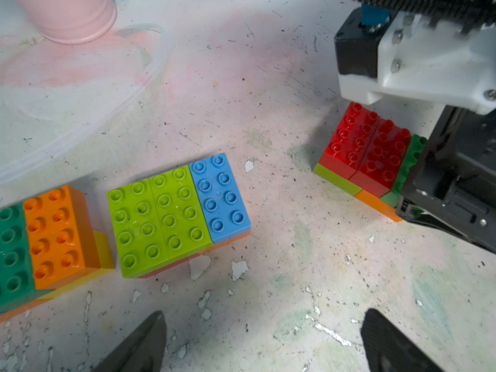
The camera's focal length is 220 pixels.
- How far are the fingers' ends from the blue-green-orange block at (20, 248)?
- approx. 18.2 cm
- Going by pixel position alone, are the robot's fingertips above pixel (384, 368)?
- yes
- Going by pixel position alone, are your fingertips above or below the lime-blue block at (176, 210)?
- below
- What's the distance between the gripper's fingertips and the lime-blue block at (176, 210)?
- approx. 10.7 cm
